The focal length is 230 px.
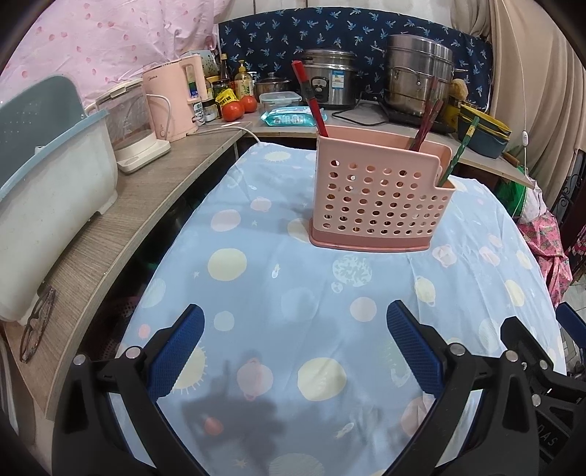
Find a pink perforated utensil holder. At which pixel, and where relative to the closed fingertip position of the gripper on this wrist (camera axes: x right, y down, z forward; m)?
(381,197), offset (0.100, -0.080, 0.110)

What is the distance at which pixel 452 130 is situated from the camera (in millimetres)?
624

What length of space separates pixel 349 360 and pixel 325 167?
0.20 meters

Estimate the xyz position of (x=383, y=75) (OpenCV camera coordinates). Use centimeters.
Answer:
(45.8, -82.5, 85.8)

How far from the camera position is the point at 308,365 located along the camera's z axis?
0.19 metres

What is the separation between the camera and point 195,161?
42.2cm

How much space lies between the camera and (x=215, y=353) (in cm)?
20.0

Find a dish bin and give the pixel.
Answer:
(48,175)

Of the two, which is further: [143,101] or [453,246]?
[143,101]

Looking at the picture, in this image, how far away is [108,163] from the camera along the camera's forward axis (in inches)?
11.03

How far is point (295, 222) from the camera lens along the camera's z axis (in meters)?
0.33

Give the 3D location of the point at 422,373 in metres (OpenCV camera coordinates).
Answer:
(0.051, 0.054, 0.066)

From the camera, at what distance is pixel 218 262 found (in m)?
0.28

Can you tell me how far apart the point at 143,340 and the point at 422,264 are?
37.2 centimetres

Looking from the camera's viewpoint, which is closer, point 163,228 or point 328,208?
point 328,208

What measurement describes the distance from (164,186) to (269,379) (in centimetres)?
35.2

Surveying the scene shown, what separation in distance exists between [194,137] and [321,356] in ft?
2.01

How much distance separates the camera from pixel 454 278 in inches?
9.92

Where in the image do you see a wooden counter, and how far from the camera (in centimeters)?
[146,197], 33.3 centimeters

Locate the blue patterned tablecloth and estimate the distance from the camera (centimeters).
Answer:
[293, 293], 25.2 centimeters

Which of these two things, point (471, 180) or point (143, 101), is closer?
point (143, 101)
